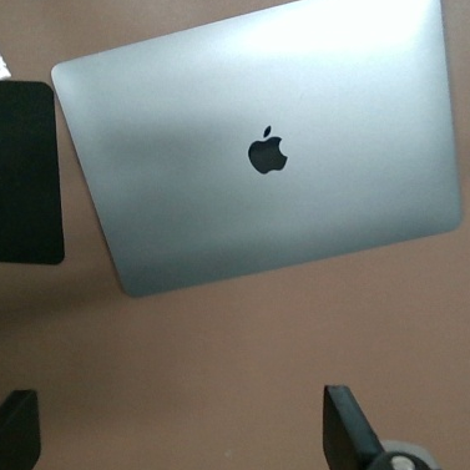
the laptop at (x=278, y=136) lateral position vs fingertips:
6.2cm right
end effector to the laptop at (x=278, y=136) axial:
23.8cm
